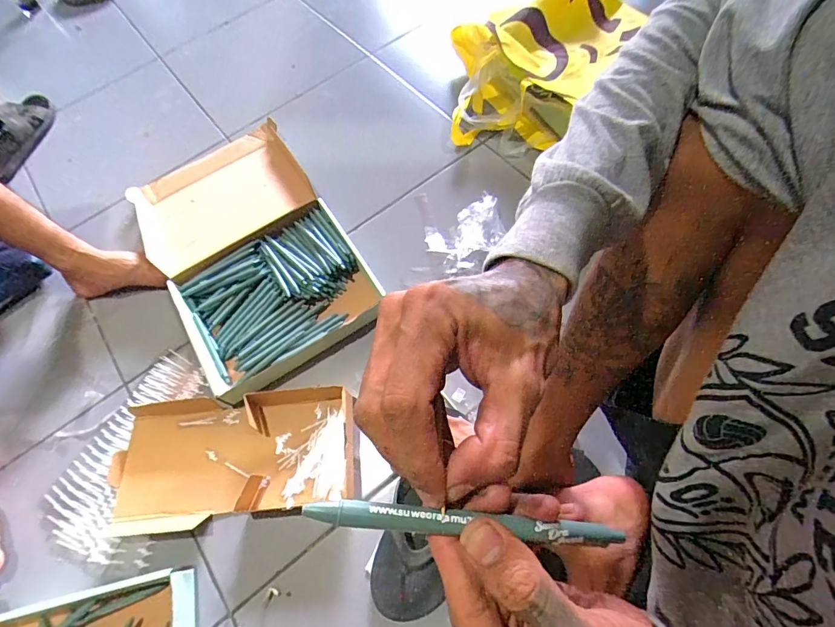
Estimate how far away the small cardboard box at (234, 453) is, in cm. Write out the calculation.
Edges: (108, 474), (359, 450)
Actual size ~ 38.0 cm
Apparent size = sqrt((359 - 108)**2 + (474 - 450)**2) = 252 px
Focal length ~ 420 px
Depth = focal length * actual size / apparent size = 420 * 38.0 / 252 = 63.3 cm
